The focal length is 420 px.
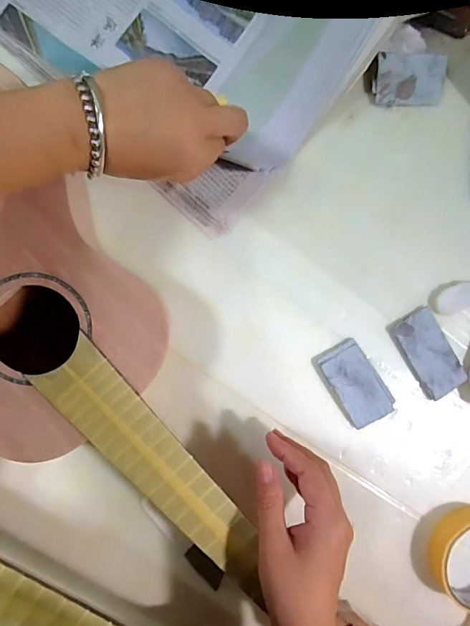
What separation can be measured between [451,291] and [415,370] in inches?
3.18

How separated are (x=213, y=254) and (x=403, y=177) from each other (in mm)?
193

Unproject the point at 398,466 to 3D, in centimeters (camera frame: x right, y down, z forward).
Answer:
(15.2, 14.2, 38.6)

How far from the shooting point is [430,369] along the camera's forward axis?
0.382m

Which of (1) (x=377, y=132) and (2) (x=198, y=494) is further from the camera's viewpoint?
(1) (x=377, y=132)

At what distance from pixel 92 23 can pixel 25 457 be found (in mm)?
342

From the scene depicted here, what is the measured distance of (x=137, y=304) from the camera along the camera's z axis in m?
0.293

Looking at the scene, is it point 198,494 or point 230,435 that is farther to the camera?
point 230,435

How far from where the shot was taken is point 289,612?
26.9 cm

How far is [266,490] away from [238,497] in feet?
0.229

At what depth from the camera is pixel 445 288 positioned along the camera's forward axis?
0.387 m

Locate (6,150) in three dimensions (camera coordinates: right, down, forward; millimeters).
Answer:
(-119, -84, 216)

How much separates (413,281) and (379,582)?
0.276 meters

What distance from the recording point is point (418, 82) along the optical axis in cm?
37.7

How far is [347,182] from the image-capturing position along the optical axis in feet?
1.237

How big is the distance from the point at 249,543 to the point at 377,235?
27.8 centimetres

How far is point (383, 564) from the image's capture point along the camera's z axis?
1.250 feet

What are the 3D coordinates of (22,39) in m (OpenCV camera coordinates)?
(-0.172, -0.222, 0.336)

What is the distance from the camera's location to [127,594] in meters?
0.360

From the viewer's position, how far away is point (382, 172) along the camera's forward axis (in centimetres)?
38.5

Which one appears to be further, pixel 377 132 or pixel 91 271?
pixel 377 132
